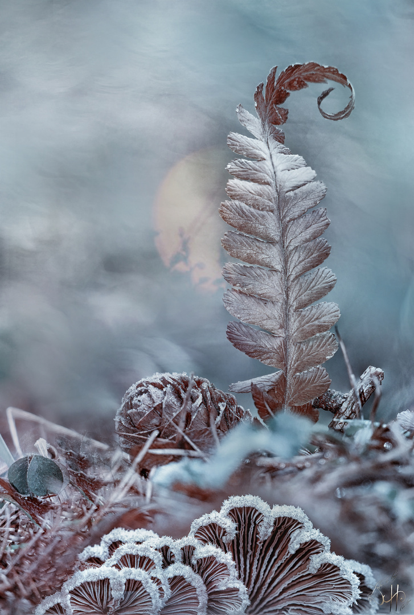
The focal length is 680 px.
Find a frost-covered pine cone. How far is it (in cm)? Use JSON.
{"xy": [175, 417], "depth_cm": 13.2}
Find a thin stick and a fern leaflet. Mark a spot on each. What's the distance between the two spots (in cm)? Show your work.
Thin stick: at (350, 375), depth ≈ 14.8 cm
Fern leaflet: at (278, 251), depth ≈ 14.0 cm
Offset across the image ≈ 3.1 cm
Depth offset = 14.8 - 14.0 = 0.8 cm
Straight-line distance = sqrt(offset across the image^2 + depth offset^2) = sqrt(3.1^2 + 0.8^2) = 3.2 cm
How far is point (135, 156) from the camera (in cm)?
14.8
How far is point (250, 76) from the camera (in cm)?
14.9
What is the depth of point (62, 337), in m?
0.148
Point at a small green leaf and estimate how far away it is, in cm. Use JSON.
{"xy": [36, 476], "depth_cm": 12.9}
